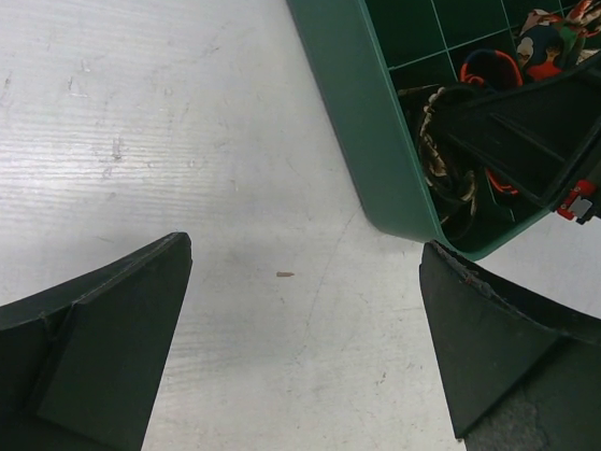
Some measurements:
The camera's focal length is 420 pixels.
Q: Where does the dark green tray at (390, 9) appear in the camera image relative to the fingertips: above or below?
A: Above
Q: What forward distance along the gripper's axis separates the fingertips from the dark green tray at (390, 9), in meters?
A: 0.186 meters
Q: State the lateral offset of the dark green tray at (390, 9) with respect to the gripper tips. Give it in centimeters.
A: Right: 4.9 centimeters
